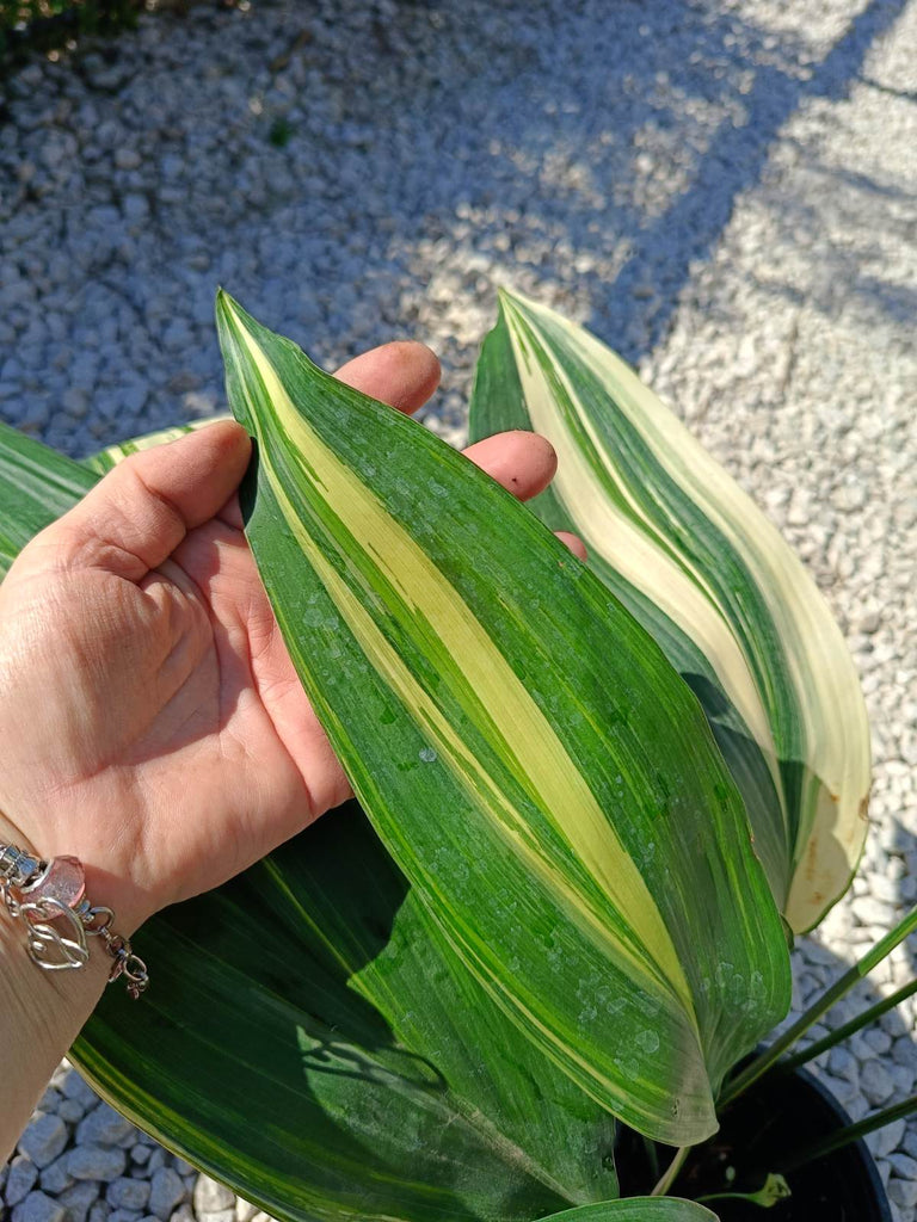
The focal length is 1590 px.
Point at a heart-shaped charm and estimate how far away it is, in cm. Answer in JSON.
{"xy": [54, 938], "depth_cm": 32.4}
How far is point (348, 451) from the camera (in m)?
0.326
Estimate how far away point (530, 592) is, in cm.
31.0
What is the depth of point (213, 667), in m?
0.379
